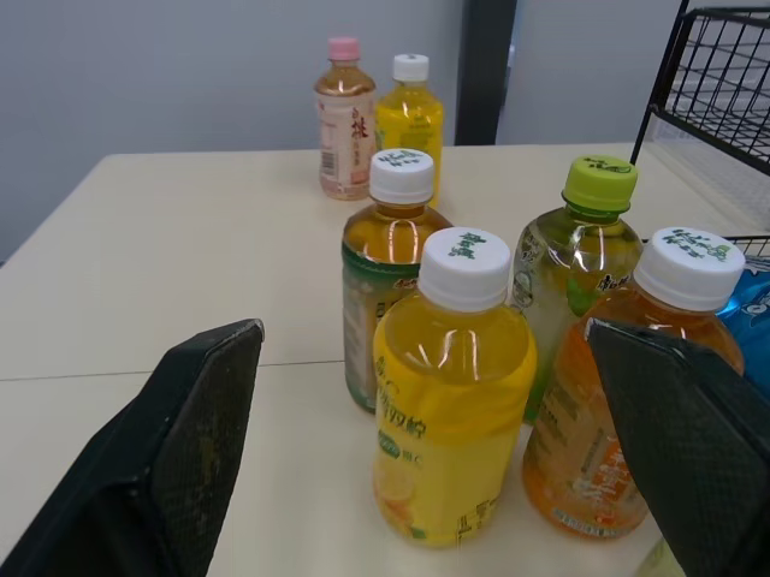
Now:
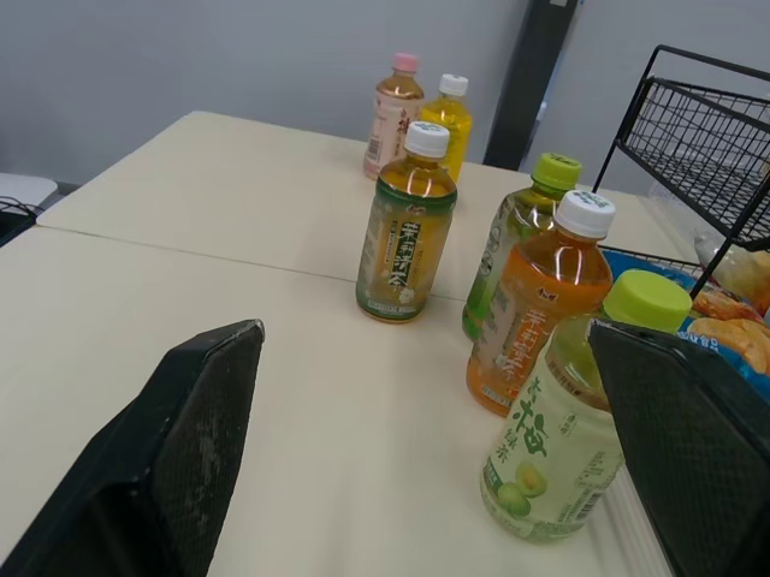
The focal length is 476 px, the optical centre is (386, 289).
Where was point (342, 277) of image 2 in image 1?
[325, 358]
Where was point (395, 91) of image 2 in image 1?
[338, 89]
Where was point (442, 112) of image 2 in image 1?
[403, 105]
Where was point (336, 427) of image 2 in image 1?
out of view
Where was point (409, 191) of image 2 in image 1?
[392, 260]
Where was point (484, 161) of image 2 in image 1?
[456, 138]
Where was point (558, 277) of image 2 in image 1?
hidden
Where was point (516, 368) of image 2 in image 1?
[606, 493]
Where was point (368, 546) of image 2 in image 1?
out of view
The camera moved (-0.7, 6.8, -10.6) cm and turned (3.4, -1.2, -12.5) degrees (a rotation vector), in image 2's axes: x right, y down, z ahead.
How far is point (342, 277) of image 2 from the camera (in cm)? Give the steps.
In image 1: (325, 358)
Lens distortion: small
Without the rotation = (325, 358) rotated by (-3.4, 1.2, 12.5) degrees = (318, 373)
Parallax in y = 373 - 277 = 96 px
Pixels from centre = 373 - 289 = 84 px
Depth = (focal length · move down - pixels from centre · move ahead) / parallax = (476 · 6.8 - 84 · (-10.6)) / 96 = (3236.8 - (-890.4)) / 96 = 4127.2 / 96 = 43.0 cm
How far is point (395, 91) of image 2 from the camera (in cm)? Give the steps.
In image 1: (338, 89)
Lens distortion: small
Without the rotation = (338, 89) rotated by (-3.4, 1.2, 12.5) degrees = (389, 117)
Parallax in y = 117 - 91 = 26 px
Pixels from centre = 117 - 289 = -172 px
Depth = (focal length · move down - pixels from centre · move ahead) / parallax = (476 · 6.8 - (-172) · (-10.6)) / 26 = (3236.8 - 1823.2) / 26 = 1413.6 / 26 = 54.4 cm
